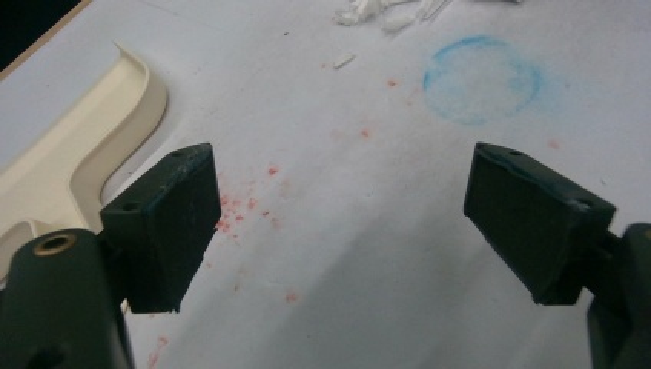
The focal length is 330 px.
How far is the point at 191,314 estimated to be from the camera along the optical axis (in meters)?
0.135

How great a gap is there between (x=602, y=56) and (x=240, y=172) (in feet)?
0.522

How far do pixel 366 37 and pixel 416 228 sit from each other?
0.110m

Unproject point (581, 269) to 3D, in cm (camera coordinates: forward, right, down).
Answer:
(6.8, 5.2, 1.7)

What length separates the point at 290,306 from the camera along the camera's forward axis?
0.404 ft

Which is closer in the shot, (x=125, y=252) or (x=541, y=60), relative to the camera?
(x=125, y=252)

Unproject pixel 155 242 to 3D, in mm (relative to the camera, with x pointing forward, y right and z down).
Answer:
(70, -36, 12)

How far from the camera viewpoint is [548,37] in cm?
14.0

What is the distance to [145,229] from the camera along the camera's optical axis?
0.225 feet

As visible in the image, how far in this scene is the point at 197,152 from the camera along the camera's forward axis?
0.324 ft

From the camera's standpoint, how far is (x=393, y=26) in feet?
0.571

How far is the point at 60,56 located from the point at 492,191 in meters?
0.375

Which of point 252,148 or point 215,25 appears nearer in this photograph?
point 252,148

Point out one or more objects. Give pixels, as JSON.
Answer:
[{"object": "blue ring", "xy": [482, 79]}]

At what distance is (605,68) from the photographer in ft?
0.413

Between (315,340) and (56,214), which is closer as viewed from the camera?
(315,340)

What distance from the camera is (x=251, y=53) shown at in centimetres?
20.5

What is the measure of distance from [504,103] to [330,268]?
0.095m
